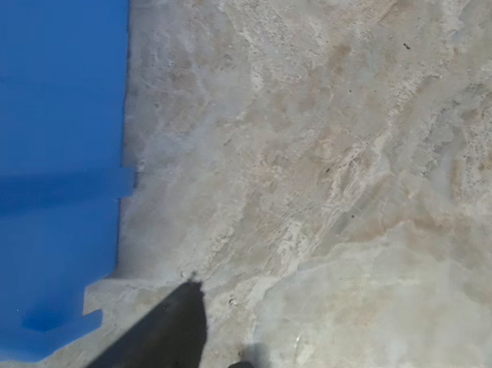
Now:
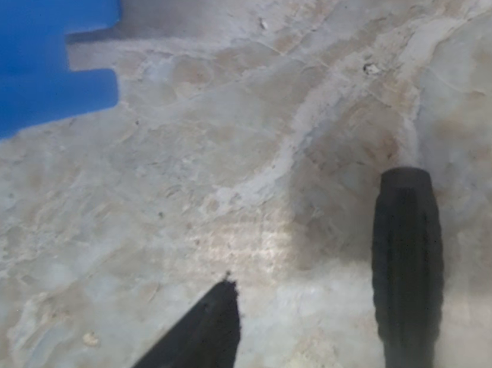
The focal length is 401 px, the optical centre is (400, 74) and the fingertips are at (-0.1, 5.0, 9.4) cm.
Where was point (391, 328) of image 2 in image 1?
out of view
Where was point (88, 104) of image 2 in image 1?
[85, 330]
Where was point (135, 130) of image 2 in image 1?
[113, 329]
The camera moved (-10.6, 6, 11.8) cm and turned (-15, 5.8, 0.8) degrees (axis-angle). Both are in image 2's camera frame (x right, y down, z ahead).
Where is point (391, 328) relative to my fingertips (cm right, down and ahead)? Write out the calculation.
Match in image 1: out of view, so can't triangulate
Depth ~ 10.8 cm
Right of the camera ~ -0.2 cm
Down from the camera ~ 6.4 cm
From the fingertips = (right, down, depth) - fingertips = (-0.2, 6.4, 10.8) - (-0.1, 5.0, 9.4) = (-0.1, 1.4, 1.4) cm
Between the fingers? no
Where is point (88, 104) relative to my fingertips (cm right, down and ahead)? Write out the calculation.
Match in image 1: (85, 330)
Lens distortion: small, but non-square pixels can throw off triangulation
Depth ~ 8.7 cm
Right of the camera = (x - centre x) * depth / focal length = (88 - 400) * 8.7 / 401 = -6.8 cm
Down from the camera = (y - centre y) * depth / focal length = (104 - 74) * 8.7 / 401 = 0.7 cm
From the fingertips = (right, down, depth) - fingertips = (-6.8, 0.7, 8.7) - (-0.1, 5.0, 9.4) = (-6.7, -4.3, -0.7) cm
Between the fingers? no
